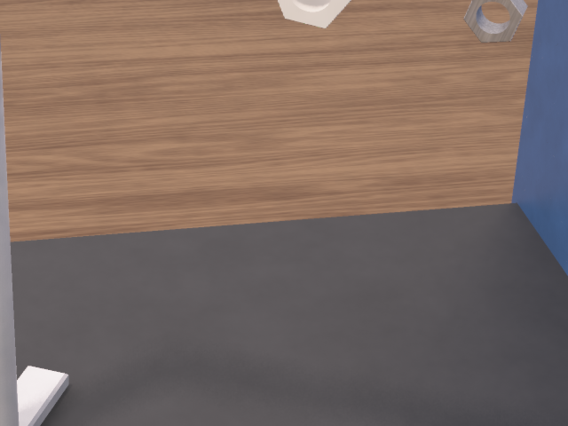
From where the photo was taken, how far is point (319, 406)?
1.097m

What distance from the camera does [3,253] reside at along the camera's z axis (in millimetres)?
955

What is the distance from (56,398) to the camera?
1.083 metres

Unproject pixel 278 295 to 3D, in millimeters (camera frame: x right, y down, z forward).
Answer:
(-4, 62, 1213)

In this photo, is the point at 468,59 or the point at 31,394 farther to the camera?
the point at 468,59

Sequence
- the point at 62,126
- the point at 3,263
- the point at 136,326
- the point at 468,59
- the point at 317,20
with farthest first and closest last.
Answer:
the point at 468,59
the point at 62,126
the point at 136,326
the point at 3,263
the point at 317,20

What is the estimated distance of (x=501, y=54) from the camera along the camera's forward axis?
3724mm

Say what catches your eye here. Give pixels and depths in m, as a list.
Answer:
- nut (492,29): 0.797 m

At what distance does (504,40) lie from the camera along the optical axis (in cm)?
79.2

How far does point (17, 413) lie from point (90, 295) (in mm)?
194

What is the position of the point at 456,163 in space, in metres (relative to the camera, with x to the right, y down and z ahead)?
(0.347, -0.099, 3.252)

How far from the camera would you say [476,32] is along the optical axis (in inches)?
31.30

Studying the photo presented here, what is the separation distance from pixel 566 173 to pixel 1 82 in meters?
0.507

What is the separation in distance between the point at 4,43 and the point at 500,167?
117.7 centimetres

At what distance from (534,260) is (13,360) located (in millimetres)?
459

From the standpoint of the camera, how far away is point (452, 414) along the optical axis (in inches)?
43.12

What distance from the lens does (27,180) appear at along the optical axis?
3.115 metres

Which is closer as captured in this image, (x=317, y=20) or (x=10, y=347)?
(x=317, y=20)
